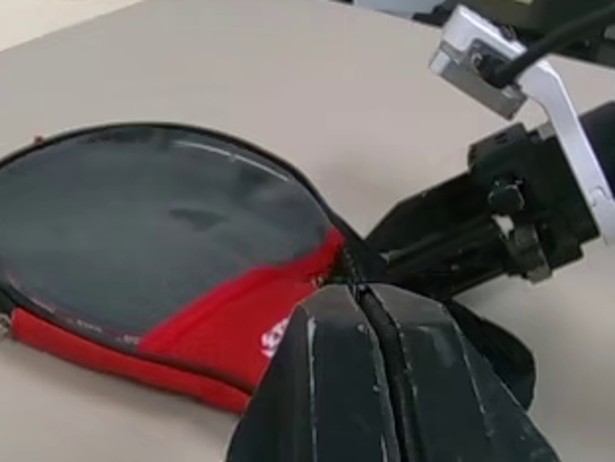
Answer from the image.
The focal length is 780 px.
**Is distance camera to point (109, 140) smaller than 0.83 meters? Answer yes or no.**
yes

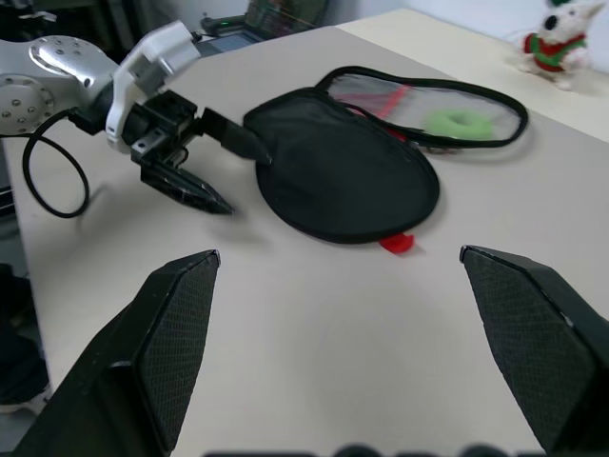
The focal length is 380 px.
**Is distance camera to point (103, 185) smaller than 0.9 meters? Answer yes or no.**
yes

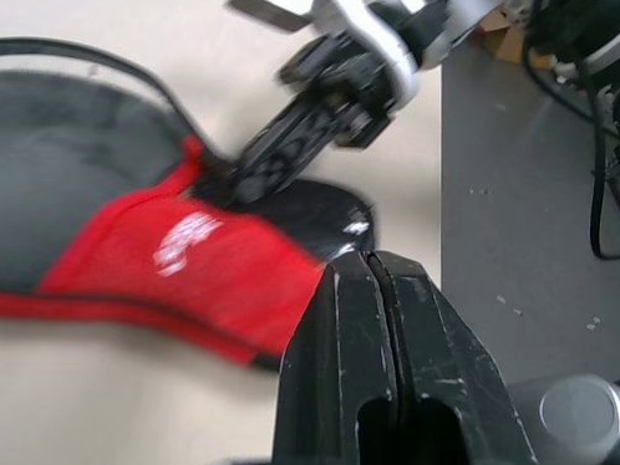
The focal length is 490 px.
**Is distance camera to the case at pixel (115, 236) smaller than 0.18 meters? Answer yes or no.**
no

